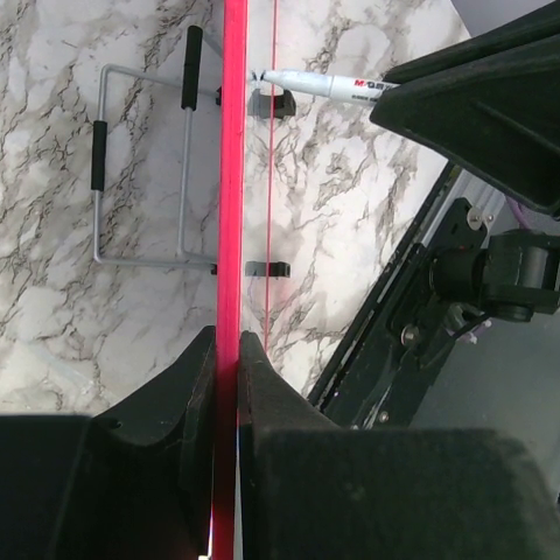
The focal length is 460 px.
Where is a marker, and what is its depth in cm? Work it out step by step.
Position in the image: (340, 88)
Edge pixels: (263, 79), (381, 94)
Size in the image = √((381 - 263)² + (94 - 79)²) = 119 px
Physical size ≈ 4.9 cm
Depth = focal length · physical size / size in the image = 460 · 4.9 / 119 = 18.9 cm
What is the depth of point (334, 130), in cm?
46.8
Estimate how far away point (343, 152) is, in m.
0.475
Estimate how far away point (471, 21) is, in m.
0.570
